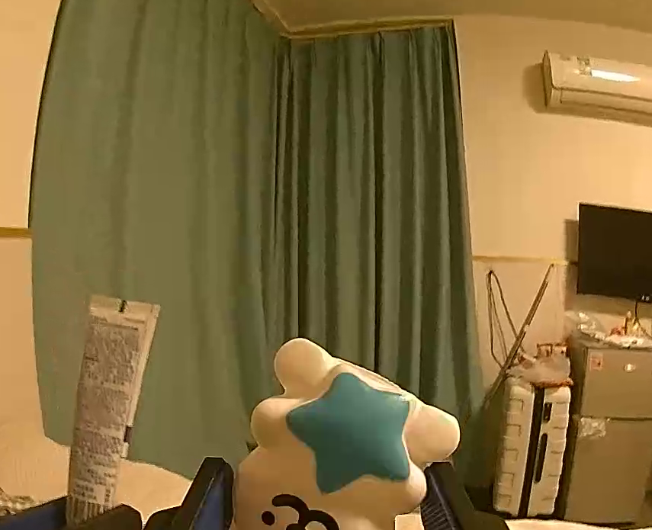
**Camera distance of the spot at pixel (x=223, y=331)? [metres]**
~1.82 m

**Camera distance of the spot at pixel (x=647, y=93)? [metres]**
~1.79 m

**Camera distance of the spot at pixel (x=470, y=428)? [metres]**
~2.09 m

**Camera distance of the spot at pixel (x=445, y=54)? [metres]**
~2.26 m

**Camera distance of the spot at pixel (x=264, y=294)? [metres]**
~2.19 m

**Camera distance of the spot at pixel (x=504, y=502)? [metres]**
~1.66 m

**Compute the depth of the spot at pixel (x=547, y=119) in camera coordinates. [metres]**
~2.09 m

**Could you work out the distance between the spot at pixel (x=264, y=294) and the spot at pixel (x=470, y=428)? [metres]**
~1.18 m

